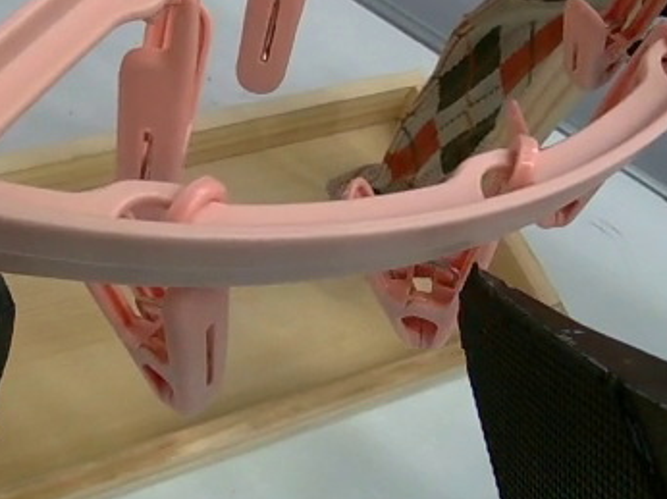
the spot at (440, 482) depth value: 524mm
sensor-to-spot at (401, 218) distance: 125mm
the spot at (81, 133) distance from lens: 582mm
the spot at (560, 280) camera distance: 626mm
the spot at (305, 205) distance from lens: 123mm
